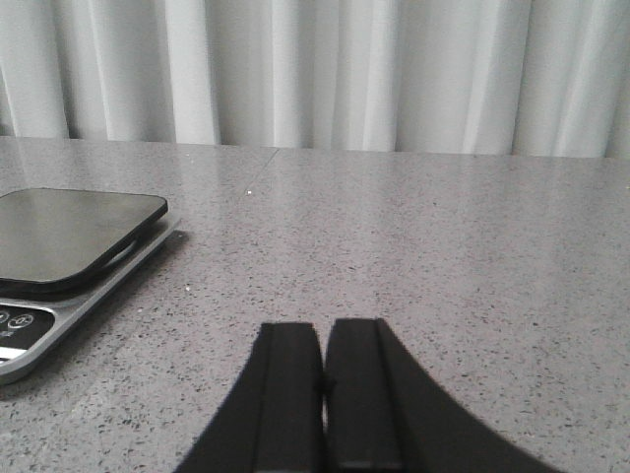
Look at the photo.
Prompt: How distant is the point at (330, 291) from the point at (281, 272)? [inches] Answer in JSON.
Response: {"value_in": 1.7}

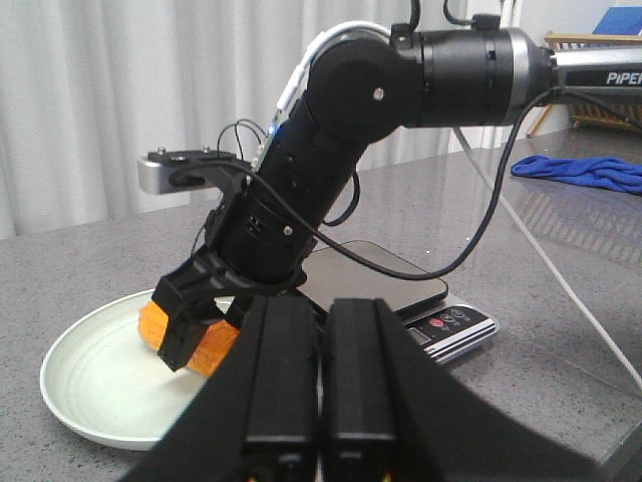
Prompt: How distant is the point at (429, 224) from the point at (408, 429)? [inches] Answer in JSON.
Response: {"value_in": 26.9}

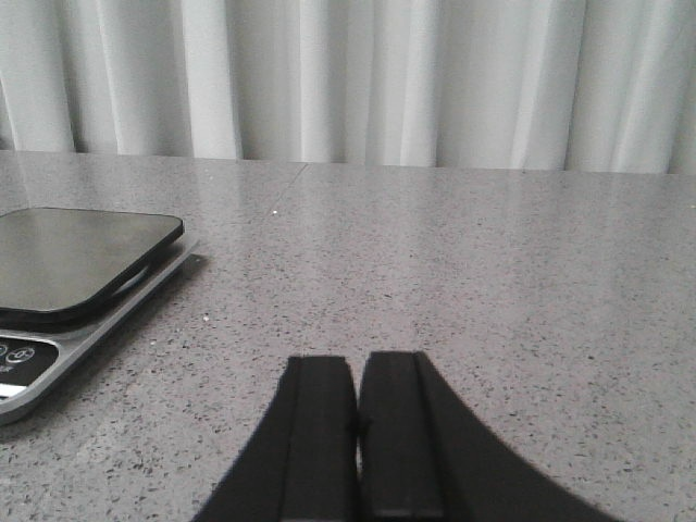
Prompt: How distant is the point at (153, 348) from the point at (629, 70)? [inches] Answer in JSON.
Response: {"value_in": 23.9}

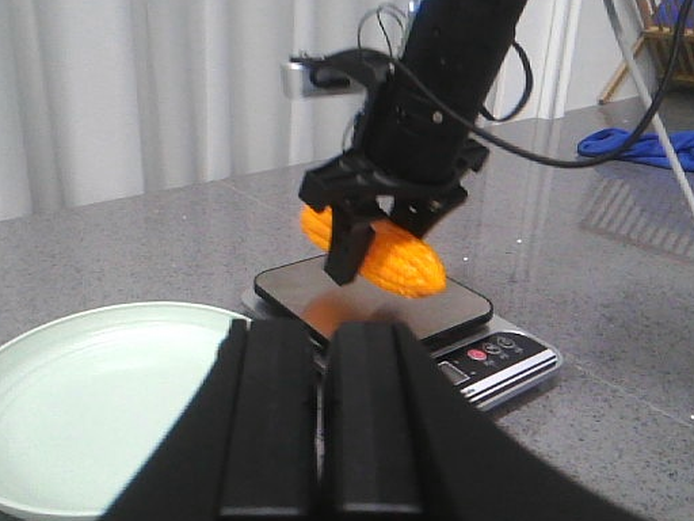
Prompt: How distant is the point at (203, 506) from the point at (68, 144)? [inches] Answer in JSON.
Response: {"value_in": 28.3}

